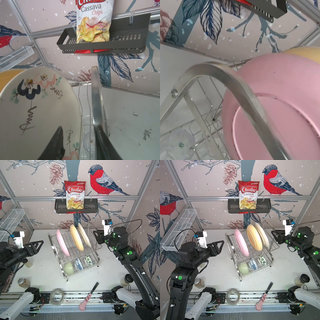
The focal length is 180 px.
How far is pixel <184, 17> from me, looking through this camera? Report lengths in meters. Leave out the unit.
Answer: 0.676
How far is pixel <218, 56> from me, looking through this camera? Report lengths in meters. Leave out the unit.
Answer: 0.901
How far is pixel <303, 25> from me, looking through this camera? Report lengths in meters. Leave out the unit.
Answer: 0.906
